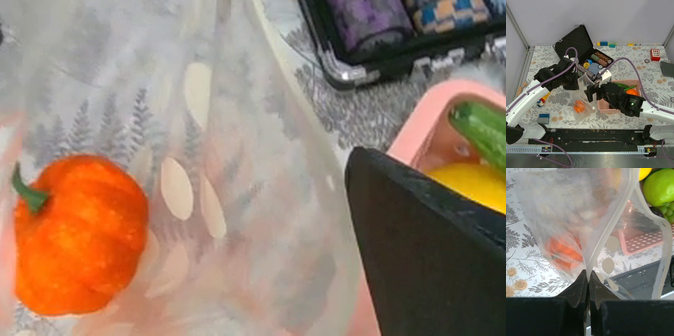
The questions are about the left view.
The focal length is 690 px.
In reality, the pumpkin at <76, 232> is 3 inches wide.
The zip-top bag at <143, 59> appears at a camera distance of 18 inches.
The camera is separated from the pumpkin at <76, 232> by 13 inches.
